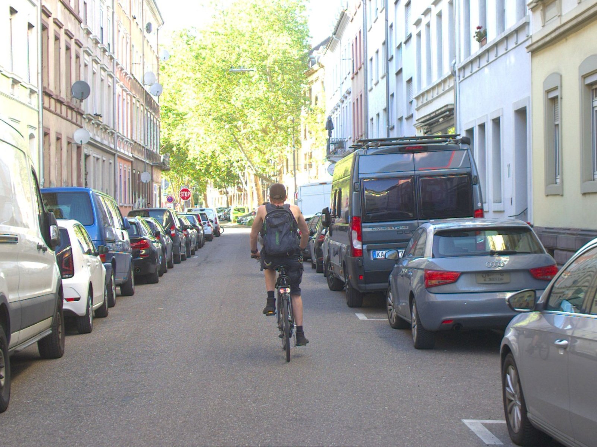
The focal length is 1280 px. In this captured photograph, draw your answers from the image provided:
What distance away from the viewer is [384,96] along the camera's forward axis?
57.3m

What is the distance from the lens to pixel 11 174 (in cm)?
1044

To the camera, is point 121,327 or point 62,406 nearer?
point 62,406

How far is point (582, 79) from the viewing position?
2203 centimetres

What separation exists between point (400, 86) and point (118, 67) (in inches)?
516

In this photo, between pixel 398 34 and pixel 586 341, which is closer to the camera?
pixel 586 341

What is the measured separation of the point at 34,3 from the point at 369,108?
104ft

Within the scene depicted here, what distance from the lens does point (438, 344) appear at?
1405cm

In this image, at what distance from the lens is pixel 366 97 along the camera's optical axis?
6731cm

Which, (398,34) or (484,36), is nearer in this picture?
(484,36)

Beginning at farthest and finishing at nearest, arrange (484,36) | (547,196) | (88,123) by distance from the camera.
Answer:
(88,123) → (484,36) → (547,196)

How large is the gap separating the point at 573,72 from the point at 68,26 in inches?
924

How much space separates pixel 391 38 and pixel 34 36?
21220 millimetres

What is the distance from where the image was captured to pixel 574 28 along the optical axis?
22009 millimetres

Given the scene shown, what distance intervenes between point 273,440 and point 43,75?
30746 mm

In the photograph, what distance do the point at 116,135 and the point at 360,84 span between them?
59.8ft

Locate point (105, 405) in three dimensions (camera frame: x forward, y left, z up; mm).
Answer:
(10234, 1547, -1449)

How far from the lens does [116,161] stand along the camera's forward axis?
56063 mm

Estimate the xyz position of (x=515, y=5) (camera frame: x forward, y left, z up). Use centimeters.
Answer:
(2848, -483, 483)

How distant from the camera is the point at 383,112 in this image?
57.4 metres

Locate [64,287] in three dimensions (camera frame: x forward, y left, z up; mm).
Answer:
(13272, 2434, -667)

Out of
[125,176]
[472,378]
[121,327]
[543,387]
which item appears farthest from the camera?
[125,176]

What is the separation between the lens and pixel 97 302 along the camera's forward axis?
16022mm
